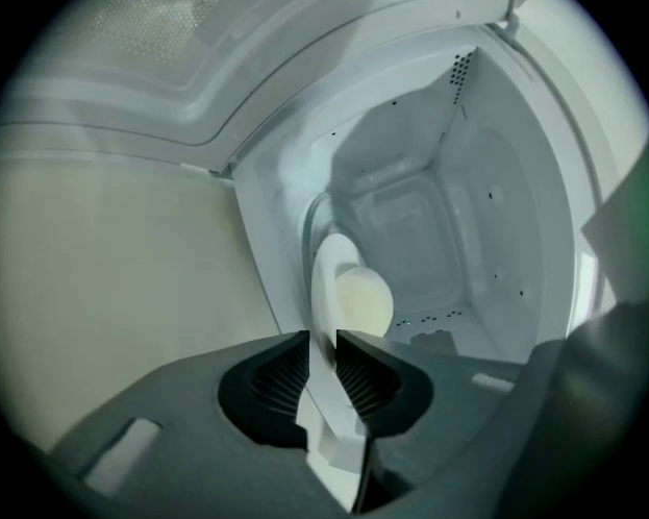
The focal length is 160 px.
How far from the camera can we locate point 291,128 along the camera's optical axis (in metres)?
0.084

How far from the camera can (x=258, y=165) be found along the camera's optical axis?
0.346ft

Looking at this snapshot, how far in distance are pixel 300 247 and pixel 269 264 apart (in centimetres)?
2.7

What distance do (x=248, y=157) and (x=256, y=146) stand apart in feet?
0.041

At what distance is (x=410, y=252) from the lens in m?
0.297

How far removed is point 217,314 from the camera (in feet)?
0.336

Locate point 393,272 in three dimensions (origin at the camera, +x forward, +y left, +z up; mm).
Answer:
(316, -145, -28)

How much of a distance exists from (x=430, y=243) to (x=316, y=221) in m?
0.255

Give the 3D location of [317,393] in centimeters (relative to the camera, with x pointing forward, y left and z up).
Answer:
(12.7, 0.7, -13.1)

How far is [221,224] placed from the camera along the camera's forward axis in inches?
4.74

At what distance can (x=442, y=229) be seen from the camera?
26.3 cm

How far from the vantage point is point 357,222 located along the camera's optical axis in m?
0.303

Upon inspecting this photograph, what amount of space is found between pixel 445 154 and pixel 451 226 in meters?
0.134

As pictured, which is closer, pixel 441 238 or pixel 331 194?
pixel 331 194

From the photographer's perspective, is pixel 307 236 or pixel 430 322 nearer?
pixel 307 236

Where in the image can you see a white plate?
(331, 272)

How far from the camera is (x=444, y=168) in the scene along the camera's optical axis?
197mm

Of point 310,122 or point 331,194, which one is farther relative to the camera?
point 331,194
